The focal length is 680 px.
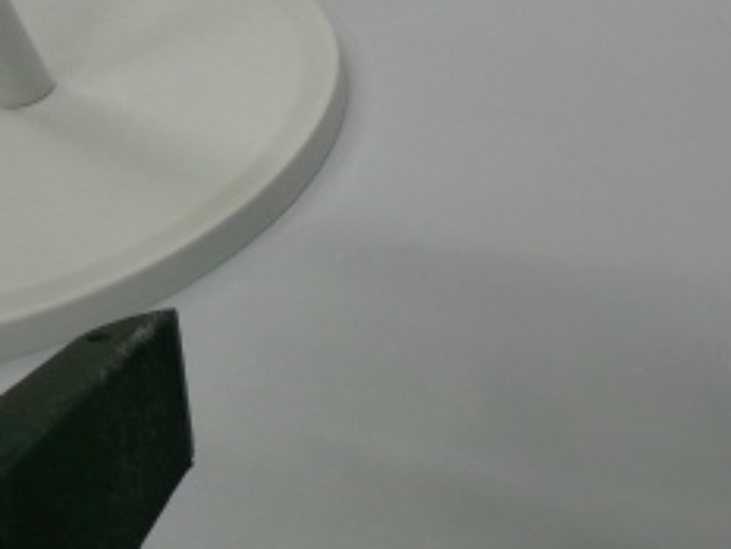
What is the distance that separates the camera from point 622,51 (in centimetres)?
23.3

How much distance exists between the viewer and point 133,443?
8.2cm

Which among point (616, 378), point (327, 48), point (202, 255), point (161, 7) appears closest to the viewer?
point (616, 378)

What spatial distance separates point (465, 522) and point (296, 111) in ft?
0.43

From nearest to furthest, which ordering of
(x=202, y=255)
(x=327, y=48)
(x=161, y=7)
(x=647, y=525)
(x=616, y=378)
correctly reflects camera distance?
(x=647, y=525), (x=616, y=378), (x=202, y=255), (x=327, y=48), (x=161, y=7)

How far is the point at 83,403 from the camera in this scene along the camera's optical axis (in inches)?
2.89

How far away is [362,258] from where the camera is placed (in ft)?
0.58

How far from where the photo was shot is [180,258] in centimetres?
17.5

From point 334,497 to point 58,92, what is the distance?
169 mm

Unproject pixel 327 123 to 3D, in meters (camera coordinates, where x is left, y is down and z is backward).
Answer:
(0.011, -0.045, -0.208)

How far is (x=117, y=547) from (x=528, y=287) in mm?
113

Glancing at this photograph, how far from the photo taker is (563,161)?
196 mm

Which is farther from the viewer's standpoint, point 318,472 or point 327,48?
point 327,48

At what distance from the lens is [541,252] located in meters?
0.17

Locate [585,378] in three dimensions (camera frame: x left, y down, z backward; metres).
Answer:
(-0.048, 0.023, -0.145)

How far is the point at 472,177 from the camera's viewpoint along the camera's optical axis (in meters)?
0.20

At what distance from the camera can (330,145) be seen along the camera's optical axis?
209mm

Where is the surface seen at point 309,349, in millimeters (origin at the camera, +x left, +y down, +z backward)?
(13, 17, -160)

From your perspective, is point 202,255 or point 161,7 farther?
point 161,7

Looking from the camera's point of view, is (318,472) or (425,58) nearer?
(318,472)

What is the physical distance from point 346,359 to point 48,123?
5.09 inches

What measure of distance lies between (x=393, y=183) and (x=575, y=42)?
98 mm

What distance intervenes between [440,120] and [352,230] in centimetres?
5.4
